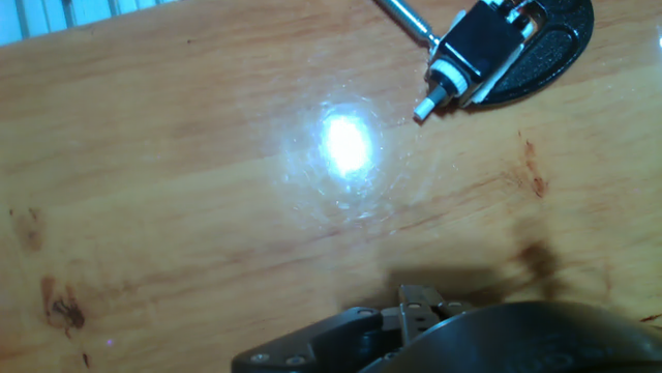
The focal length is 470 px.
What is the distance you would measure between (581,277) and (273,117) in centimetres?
31.1

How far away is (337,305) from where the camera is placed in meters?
0.43

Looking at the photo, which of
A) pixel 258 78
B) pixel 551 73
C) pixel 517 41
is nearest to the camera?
pixel 517 41

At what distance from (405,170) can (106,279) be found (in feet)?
0.97

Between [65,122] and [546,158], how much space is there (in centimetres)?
44.7

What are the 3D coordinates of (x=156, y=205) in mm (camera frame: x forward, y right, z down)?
(439, -169, 16)

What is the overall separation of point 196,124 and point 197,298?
0.16 metres

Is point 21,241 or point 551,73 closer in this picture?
point 551,73

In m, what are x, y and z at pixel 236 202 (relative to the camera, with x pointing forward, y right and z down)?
(0.435, -0.094, 0.013)

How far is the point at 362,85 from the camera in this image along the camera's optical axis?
0.43 meters

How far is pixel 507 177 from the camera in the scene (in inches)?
16.60

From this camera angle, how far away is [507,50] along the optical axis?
339 mm

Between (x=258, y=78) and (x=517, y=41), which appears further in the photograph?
(x=258, y=78)

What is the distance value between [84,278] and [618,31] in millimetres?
537

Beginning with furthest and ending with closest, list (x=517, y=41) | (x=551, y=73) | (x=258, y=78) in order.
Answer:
(x=258, y=78) → (x=551, y=73) → (x=517, y=41)

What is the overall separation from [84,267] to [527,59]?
44.3 cm

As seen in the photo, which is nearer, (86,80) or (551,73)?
(551,73)

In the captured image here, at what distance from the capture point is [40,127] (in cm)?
44.7

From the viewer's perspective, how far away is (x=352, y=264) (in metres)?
0.43

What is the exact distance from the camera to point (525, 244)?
41.9cm

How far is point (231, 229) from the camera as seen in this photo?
1.425ft

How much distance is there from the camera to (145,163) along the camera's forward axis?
44.0cm

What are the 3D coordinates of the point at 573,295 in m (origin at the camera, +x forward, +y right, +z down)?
(0.415, 0.209, 0.095)
